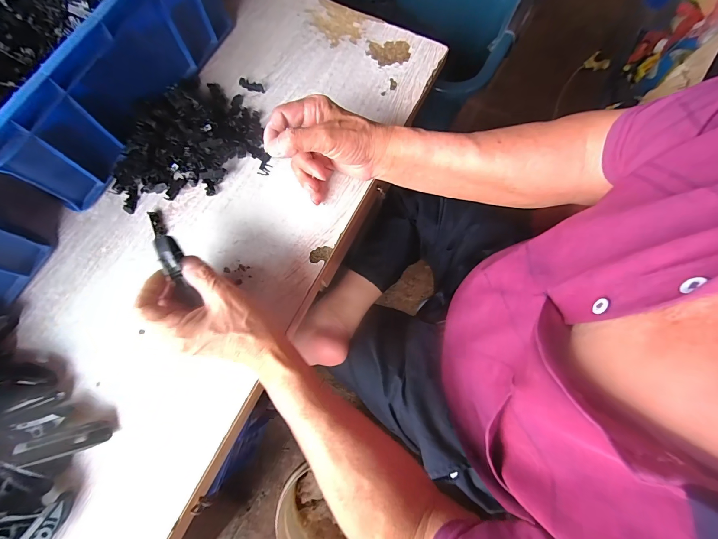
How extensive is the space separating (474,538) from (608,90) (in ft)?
5.929

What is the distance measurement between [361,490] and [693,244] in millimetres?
289

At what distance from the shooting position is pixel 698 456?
14.4 cm

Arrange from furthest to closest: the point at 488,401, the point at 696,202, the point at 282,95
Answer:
the point at 282,95 → the point at 488,401 → the point at 696,202

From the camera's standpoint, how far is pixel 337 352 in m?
0.520

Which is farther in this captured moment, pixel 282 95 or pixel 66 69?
pixel 282 95

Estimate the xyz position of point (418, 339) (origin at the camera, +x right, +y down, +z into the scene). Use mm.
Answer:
(85, 100, 468)

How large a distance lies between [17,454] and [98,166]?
297mm

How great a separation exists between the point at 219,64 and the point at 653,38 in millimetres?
1598

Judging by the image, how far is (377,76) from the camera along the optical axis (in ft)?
1.449

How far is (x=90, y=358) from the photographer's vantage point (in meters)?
0.349

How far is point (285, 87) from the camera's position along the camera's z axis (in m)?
0.437

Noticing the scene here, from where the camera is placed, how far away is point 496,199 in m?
0.373

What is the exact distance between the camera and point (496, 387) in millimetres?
314

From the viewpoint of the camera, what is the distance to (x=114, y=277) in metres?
0.372

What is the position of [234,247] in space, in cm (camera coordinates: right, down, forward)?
(-14.5, -2.5, 38.2)

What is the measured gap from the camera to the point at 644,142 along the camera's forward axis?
26.3 centimetres

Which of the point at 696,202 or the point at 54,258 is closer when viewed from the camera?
the point at 696,202

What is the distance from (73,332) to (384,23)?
1.804 ft

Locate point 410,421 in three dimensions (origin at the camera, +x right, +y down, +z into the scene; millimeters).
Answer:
(74, 220, 475)

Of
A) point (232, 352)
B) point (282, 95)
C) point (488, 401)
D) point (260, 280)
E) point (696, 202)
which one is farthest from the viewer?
point (282, 95)

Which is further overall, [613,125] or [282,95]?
[282,95]

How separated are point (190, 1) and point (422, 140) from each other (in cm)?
33.6
